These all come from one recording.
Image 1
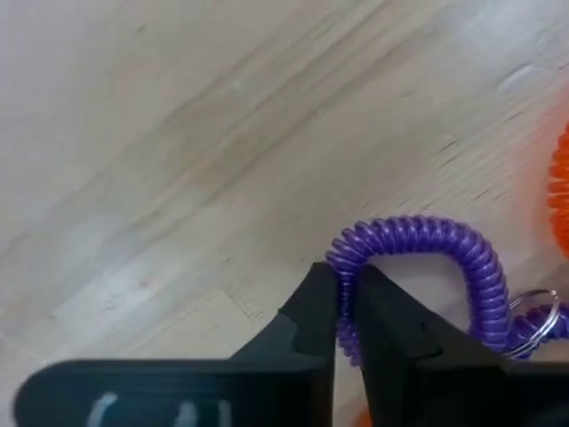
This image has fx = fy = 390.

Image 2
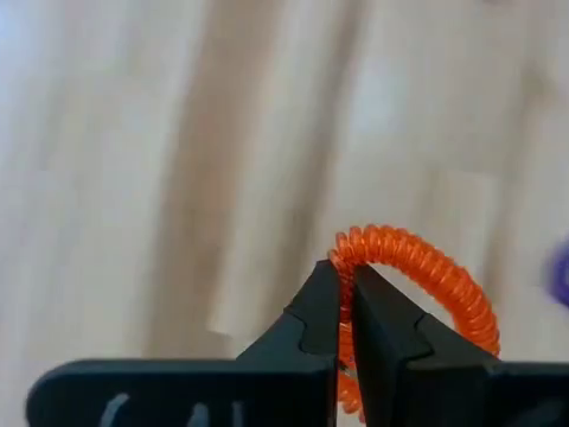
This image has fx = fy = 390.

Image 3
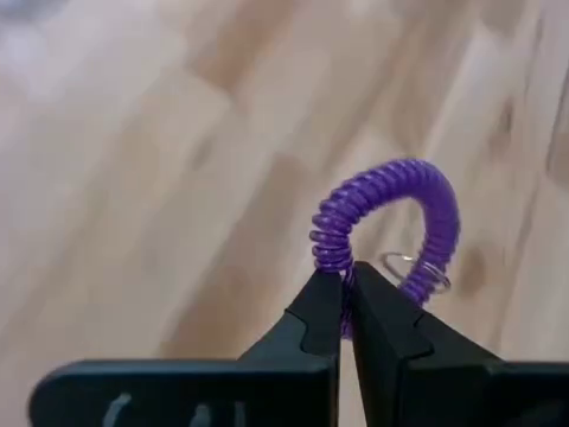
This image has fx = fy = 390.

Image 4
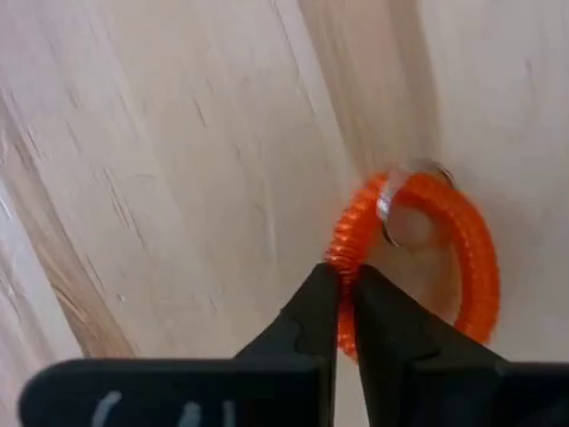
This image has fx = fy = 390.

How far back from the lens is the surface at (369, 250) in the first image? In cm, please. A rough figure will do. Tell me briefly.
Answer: Depth: 9 cm.
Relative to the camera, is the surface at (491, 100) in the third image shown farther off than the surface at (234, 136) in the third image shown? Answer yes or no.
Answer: Yes.
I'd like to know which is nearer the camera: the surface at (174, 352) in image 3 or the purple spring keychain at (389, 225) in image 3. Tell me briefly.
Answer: The nearer one is the surface at (174, 352) in image 3.
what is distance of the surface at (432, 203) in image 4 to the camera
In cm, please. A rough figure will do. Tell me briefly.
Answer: About 9 cm.
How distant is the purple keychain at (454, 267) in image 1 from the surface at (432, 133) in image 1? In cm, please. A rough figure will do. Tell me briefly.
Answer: Roughly 3 cm.
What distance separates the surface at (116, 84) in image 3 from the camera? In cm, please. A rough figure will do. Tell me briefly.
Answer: Depth: 25 cm.
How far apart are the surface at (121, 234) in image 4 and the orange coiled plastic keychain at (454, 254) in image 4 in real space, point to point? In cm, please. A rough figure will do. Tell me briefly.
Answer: It comes to 8 cm.
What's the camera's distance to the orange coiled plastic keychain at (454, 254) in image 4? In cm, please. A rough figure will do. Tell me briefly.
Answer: I'd say 9 cm.
